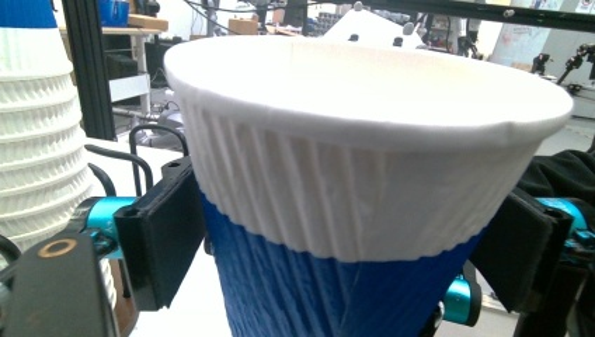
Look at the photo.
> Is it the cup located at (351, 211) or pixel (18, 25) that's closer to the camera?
the cup located at (351, 211)
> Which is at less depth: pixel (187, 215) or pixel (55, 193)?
pixel (187, 215)
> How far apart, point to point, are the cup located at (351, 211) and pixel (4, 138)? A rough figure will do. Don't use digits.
nineteen centimetres
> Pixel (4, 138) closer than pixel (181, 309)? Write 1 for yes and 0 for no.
1
